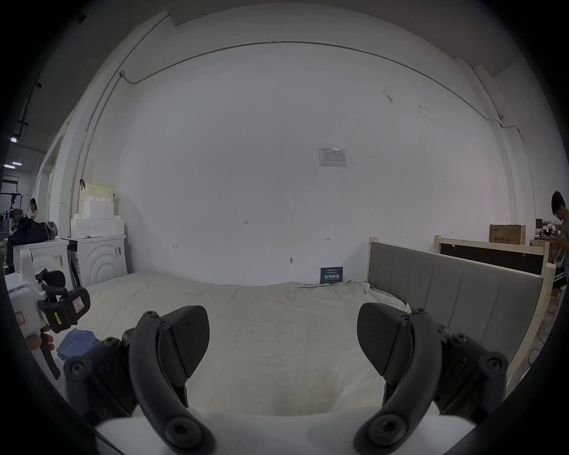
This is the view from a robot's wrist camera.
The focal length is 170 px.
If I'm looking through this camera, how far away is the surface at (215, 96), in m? 1.207 m
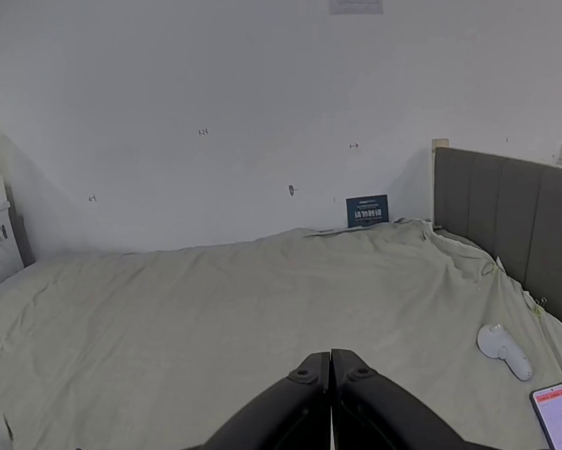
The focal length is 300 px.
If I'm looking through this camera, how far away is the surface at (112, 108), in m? 1.205 m
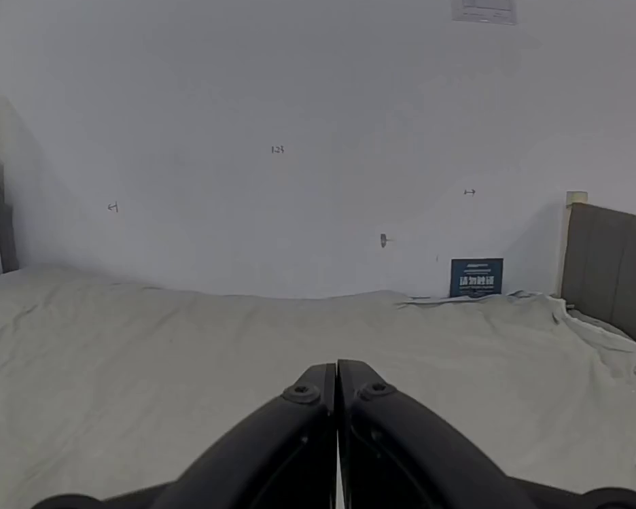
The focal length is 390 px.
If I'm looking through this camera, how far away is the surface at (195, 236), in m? 1.287 m
